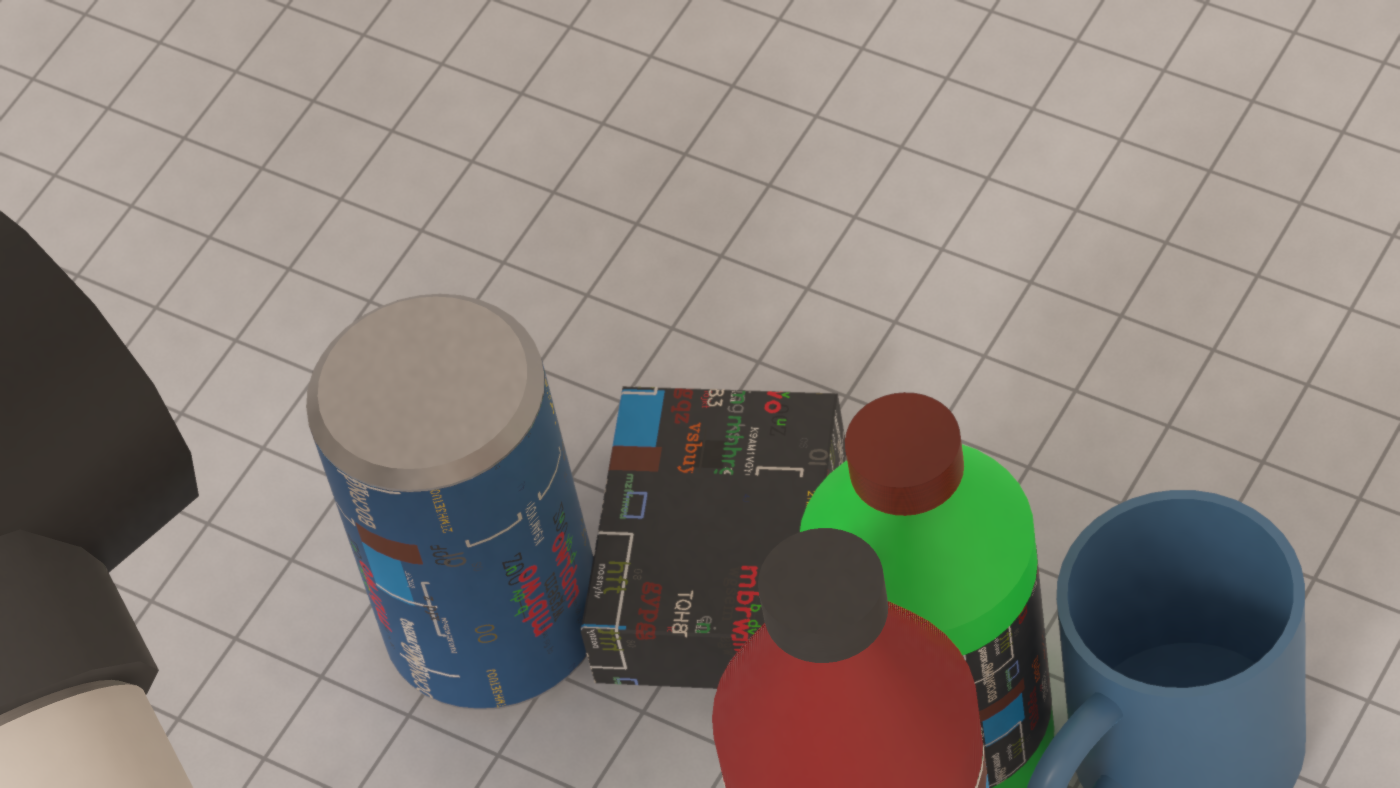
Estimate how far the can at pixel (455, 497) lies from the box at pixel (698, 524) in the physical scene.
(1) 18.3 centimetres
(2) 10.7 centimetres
2
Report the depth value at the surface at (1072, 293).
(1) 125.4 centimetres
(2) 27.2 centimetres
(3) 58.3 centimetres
1
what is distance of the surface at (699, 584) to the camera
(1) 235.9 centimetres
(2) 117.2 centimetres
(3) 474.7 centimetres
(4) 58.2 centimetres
2
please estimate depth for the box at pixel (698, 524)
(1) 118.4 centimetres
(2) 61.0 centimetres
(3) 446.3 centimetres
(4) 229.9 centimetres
1
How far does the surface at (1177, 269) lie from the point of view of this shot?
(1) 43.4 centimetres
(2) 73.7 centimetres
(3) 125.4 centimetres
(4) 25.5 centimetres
3
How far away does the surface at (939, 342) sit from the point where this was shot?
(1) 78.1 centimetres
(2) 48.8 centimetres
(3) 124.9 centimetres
3
